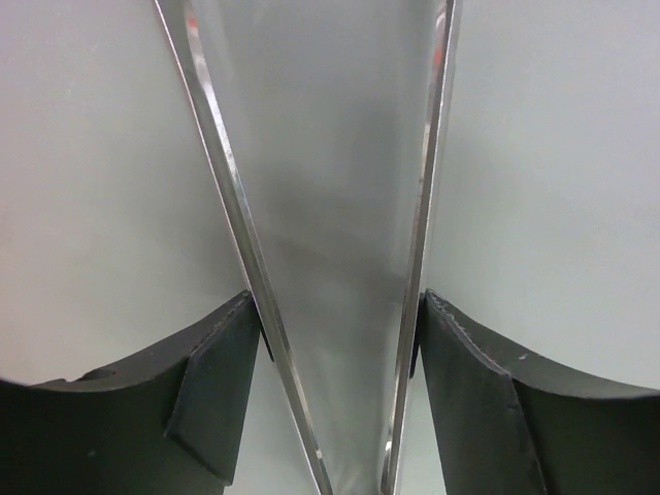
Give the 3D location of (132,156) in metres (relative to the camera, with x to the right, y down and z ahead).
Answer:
(-0.072, -0.033, 0.142)

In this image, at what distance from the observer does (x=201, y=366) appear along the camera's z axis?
0.088 meters

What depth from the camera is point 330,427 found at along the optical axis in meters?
0.161

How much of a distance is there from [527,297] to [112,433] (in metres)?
0.138

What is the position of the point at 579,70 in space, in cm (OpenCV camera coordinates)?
(8.1, -5.9, 13.2)

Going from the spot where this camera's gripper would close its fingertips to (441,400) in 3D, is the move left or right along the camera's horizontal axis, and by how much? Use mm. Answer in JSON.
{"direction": "right", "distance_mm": 29}

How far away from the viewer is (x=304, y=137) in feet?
0.456

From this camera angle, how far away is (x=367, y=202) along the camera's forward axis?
143 millimetres

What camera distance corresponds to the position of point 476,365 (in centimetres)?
8.4

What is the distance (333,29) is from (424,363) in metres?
0.116

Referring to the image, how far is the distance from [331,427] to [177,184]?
0.364 ft

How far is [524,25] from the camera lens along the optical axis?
130 millimetres

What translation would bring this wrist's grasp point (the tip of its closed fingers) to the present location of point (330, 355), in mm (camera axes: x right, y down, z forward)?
(-3, 22, 6)

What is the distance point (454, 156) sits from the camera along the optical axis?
0.456ft

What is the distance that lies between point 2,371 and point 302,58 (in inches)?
6.63

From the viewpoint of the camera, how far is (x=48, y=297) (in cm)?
15.3

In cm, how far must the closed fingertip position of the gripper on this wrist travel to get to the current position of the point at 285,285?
2.0

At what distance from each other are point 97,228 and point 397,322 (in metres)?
0.116

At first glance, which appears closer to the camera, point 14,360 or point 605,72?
point 605,72

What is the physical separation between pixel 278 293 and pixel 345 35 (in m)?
0.092

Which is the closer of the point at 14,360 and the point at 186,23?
the point at 186,23

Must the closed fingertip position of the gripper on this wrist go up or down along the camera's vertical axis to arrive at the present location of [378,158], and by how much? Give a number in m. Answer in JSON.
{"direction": "up", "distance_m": 0.050}

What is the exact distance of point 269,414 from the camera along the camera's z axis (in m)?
0.161

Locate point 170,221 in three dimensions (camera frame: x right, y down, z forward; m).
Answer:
(-0.060, -0.010, 0.146)
